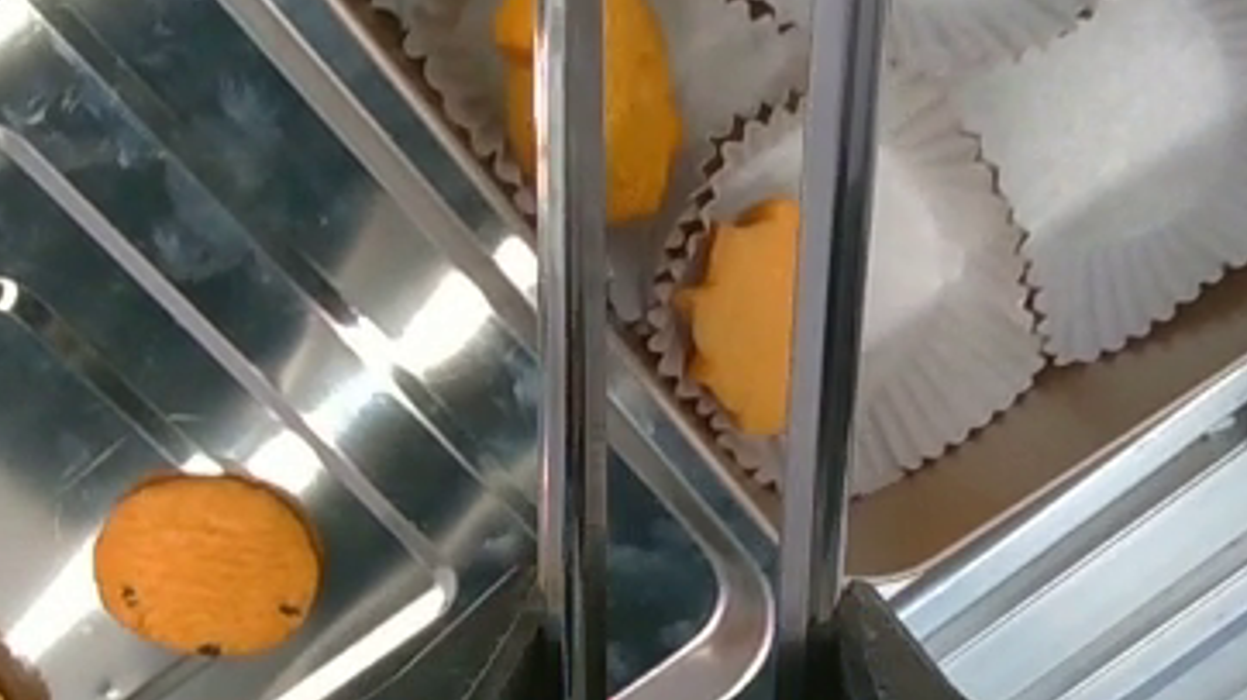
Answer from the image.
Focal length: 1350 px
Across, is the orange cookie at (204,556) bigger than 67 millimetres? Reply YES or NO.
NO

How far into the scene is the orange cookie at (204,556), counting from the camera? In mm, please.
268 millimetres

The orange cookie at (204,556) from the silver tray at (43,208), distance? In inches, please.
2.9 inches

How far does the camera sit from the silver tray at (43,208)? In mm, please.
243 millimetres

